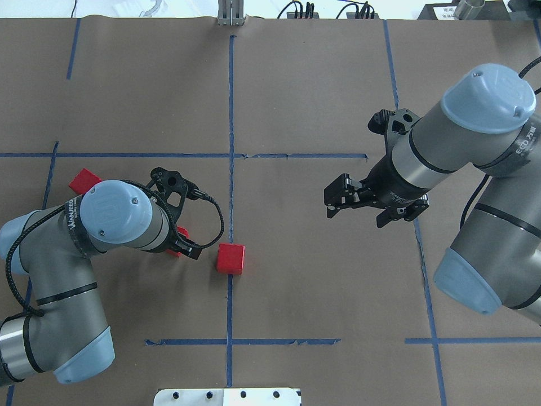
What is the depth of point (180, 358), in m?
0.74
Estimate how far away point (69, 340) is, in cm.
47.9
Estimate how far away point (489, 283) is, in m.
0.43
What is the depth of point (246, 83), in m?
0.97
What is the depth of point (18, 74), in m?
0.97
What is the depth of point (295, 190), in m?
0.87
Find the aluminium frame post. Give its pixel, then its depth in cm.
(229, 12), 99.3 cm
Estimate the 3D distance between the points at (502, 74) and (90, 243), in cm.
49.7
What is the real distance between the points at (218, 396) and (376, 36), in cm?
92.8
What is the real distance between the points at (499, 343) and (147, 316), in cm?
68.3
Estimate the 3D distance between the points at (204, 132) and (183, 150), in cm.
6.9
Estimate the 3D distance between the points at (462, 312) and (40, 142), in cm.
97.3
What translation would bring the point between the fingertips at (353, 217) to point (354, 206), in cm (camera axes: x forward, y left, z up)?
-6.9, 1.8, 2.0
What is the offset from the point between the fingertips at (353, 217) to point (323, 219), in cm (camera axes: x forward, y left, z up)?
17.4, 1.4, -0.9
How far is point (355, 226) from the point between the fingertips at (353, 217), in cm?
17.6
